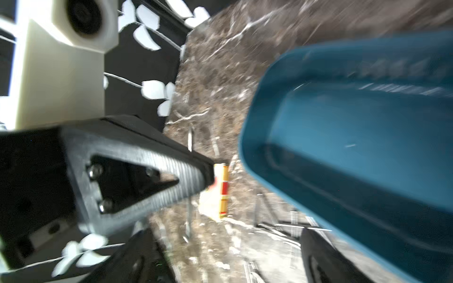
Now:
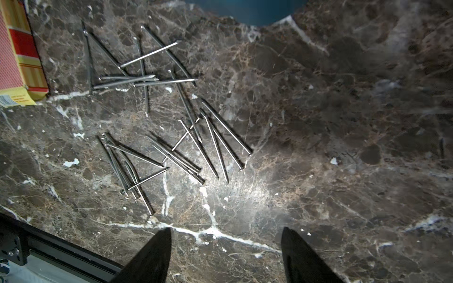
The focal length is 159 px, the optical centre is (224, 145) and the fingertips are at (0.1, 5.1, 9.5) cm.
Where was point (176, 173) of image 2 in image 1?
out of view
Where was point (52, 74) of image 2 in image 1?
[230, 205]
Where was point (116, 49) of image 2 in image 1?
[276, 209]
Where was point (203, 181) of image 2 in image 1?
out of view
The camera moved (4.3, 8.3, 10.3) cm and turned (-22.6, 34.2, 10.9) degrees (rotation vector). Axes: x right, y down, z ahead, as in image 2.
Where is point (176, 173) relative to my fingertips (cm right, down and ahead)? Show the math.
Match in image 1: out of view, so can't triangulate
Depth ≈ 19.0 cm
Right of the camera ≈ -5.7 cm
Down from the camera ≈ 3.2 cm
Offset = (right, down, depth) - fingertips = (-5.7, 3.2, 19.0) - (0.1, 5.1, 9.5) = (-5.8, -1.9, 9.5) cm
Would the fingertips close on that exact spot? no
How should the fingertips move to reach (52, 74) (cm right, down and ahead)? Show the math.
Match in image 1: (230, 205)
Lens distortion: small
Corrected for the turn = (230, 205) rotated by (22.6, -34.2, -10.9) degrees = (134, 150)
Disparity in x = 134 - 52 = 82 px
Pixels from centre = 134 - 224 = -90 px
Depth = (focal length × move right - pixels from centre × move ahead) / disparity = (159 × 4.3 - (-90) × 10.3) / 82 = (683.7 - (-927)) / 82 = 1610.7 / 82 = 19.6 cm
Right of the camera ≈ -21.2 cm
Down from the camera ≈ -8.2 cm
Offset = (right, down, depth) - fingertips = (-21.2, -8.2, 19.6) - (0.1, 5.1, 9.5) = (-21.3, -13.3, 10.1) cm
Would the fingertips close on that exact spot? no
